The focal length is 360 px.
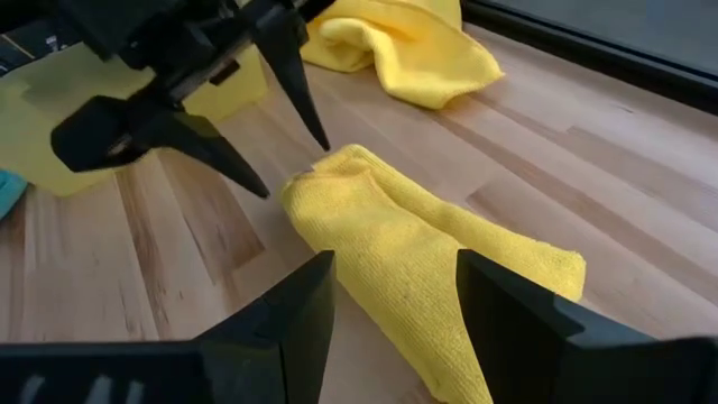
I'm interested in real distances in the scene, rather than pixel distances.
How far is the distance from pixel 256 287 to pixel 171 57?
0.490 ft

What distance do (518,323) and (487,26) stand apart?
0.41 meters

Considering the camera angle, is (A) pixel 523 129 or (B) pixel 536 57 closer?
(A) pixel 523 129

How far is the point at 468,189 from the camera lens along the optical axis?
0.881ft

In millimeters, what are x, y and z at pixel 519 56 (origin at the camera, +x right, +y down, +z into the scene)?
(151, -144, 357)

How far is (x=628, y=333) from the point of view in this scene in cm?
6.2

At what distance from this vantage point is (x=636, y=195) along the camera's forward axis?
0.24 m

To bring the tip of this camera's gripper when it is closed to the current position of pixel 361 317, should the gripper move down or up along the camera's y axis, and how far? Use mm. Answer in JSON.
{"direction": "down", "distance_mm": 51}

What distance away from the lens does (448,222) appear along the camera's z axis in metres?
0.23

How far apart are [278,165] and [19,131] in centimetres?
20.9

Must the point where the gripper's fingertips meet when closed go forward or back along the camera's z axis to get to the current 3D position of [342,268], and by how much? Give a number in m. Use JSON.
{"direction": "forward", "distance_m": 0.113}

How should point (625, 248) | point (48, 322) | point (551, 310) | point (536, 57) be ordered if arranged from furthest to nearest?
point (536, 57) > point (48, 322) > point (625, 248) > point (551, 310)

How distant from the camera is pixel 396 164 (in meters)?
0.30

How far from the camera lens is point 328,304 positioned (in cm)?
9.2

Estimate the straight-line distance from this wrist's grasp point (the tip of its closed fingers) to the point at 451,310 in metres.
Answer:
0.09

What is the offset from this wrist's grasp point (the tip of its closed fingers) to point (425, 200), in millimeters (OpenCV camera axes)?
(30, -20, 140)

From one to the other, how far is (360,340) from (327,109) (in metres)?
0.23

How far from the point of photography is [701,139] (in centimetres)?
25.9

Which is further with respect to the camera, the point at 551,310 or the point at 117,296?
the point at 117,296

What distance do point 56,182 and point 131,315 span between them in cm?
17.5

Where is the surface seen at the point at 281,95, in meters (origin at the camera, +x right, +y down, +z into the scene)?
(-0.091, -0.115, 0.393)

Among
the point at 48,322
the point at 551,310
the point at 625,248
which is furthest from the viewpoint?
the point at 48,322

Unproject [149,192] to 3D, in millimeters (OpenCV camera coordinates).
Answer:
(-197, -10, 331)

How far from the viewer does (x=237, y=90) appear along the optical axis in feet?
1.23

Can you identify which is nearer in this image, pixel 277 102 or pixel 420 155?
pixel 420 155

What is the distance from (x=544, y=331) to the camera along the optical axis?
63 mm

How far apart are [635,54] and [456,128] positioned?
163 millimetres
